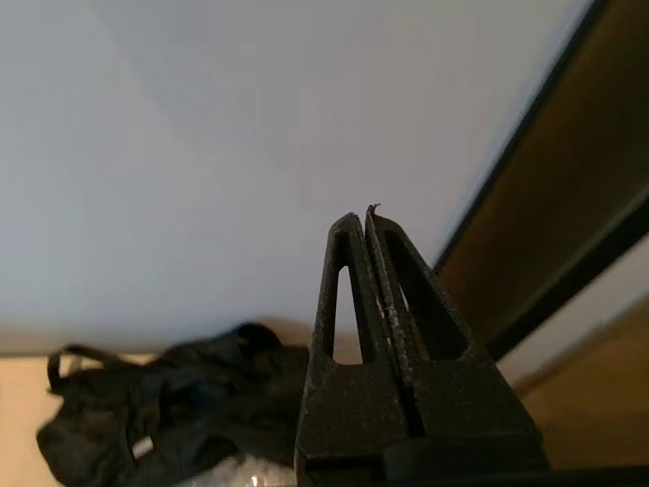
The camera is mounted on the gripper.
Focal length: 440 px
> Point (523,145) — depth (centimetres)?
48.2 cm
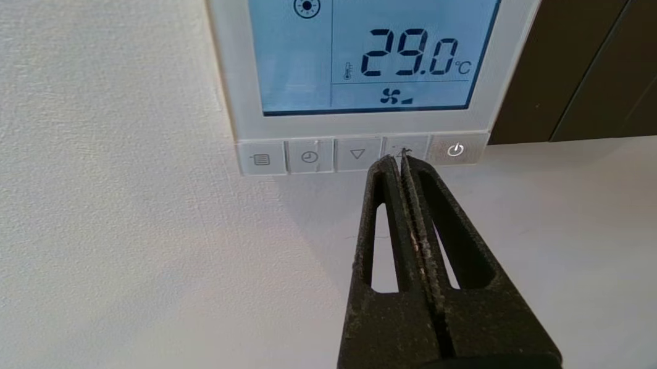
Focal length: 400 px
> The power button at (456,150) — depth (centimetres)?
13.3 cm
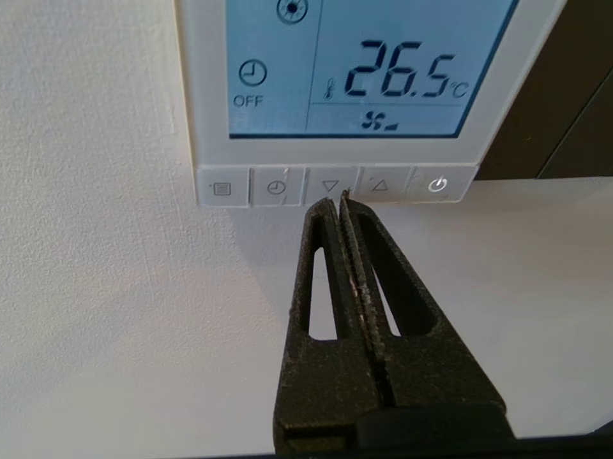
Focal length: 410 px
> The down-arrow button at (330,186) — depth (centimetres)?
11.7 cm
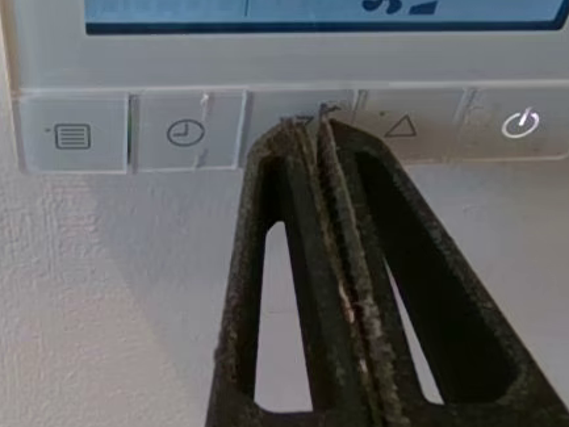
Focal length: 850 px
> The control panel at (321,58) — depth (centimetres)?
11.3 cm
